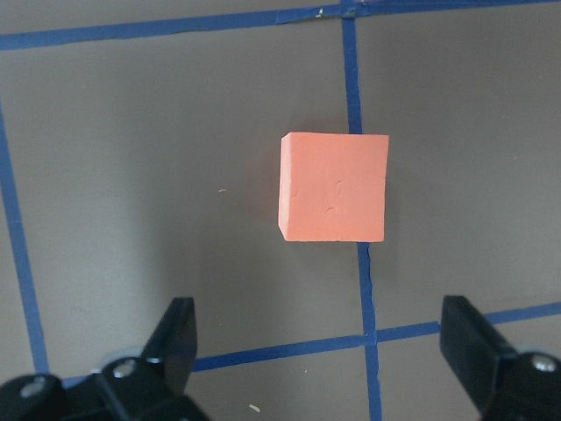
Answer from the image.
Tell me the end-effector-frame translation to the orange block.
That's 1.2 centimetres to the right, 4.2 centimetres up and 8.7 centimetres forward.
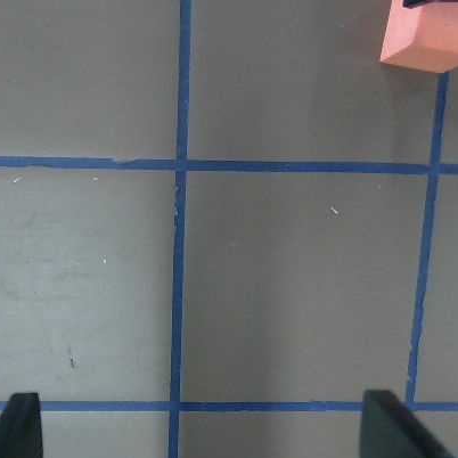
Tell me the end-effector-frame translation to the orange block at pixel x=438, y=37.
That's 20.4 centimetres to the right, 16.8 centimetres up and 31.5 centimetres forward.
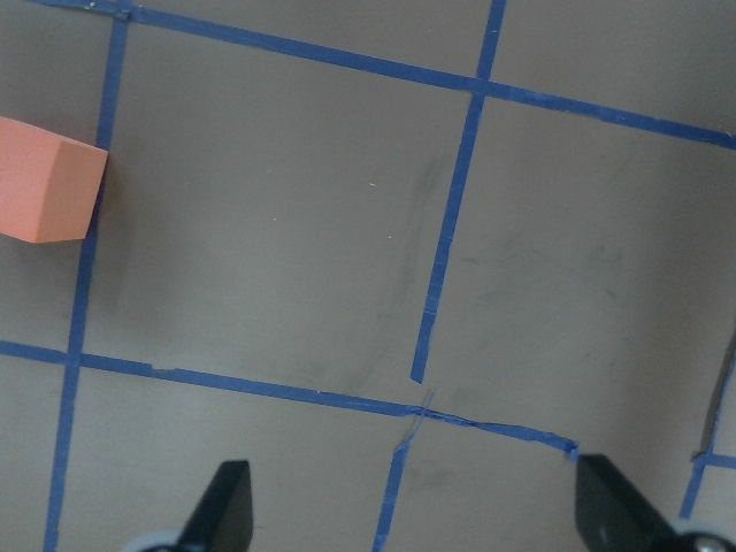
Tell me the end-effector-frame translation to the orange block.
That's 19.5 centimetres to the left, 10.3 centimetres up and 15.1 centimetres forward.
